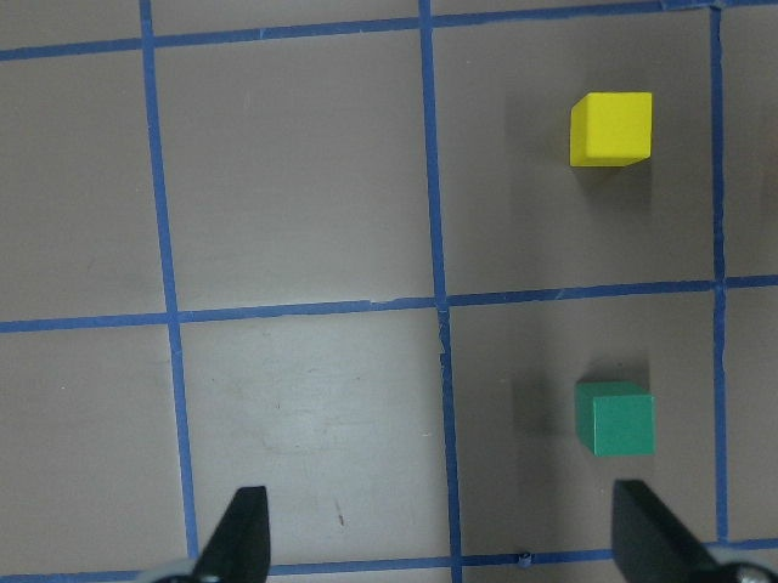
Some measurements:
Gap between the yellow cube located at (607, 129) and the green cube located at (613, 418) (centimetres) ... 18
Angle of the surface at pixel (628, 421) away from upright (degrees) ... 85
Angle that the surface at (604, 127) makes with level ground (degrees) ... 2
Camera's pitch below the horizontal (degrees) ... 83
